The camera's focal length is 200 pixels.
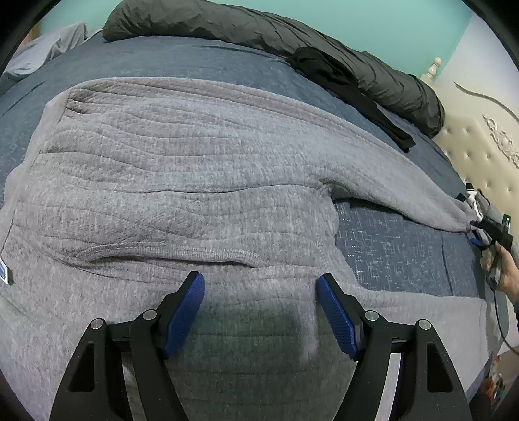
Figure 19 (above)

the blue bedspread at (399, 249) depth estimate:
19 cm
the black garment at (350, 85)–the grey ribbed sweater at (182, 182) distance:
66 cm
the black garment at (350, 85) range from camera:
50 cm
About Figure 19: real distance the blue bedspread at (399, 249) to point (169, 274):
23 cm
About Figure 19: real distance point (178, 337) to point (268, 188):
11 cm
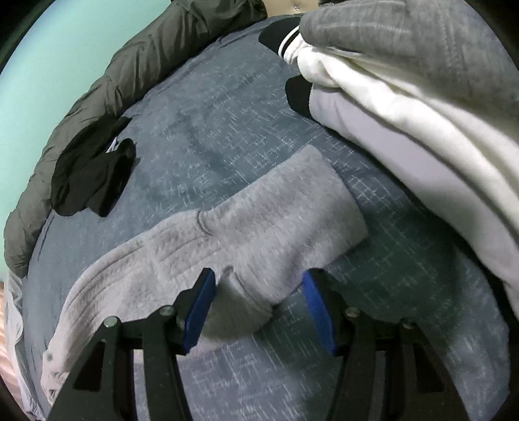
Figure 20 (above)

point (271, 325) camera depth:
10 cm
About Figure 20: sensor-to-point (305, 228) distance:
11 cm
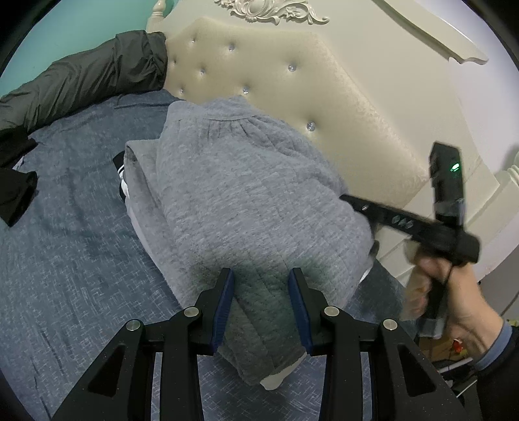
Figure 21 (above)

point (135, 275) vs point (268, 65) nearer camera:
point (135, 275)
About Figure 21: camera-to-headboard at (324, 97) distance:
28 cm
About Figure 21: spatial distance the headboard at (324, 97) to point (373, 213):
25 cm
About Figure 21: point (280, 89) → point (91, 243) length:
41 cm
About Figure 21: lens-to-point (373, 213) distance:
15 cm
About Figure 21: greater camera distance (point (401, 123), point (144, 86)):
point (144, 86)
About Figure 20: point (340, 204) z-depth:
11 cm
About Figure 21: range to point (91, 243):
23 cm
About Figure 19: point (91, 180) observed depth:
9 cm
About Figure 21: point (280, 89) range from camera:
31 cm
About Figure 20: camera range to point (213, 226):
13 cm
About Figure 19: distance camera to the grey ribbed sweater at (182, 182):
13 cm
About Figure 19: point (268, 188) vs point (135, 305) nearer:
point (135, 305)
